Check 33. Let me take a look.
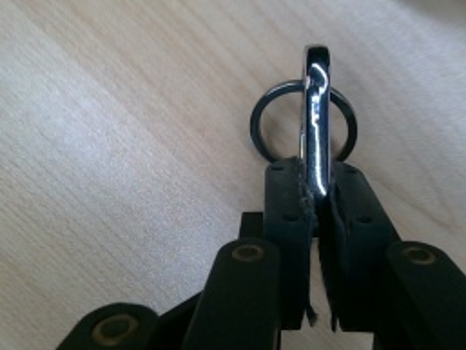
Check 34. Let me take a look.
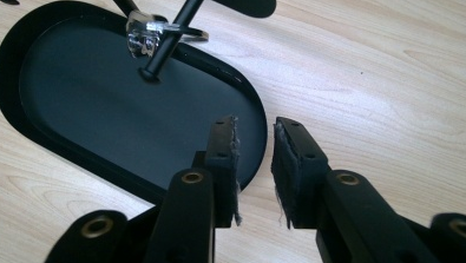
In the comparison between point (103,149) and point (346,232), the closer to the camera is point (346,232).
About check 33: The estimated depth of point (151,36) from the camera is 12.3 cm.
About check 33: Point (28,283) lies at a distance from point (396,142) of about 12.3 cm.
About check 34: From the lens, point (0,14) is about 30.5 cm away.
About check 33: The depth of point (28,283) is 13.1 cm.
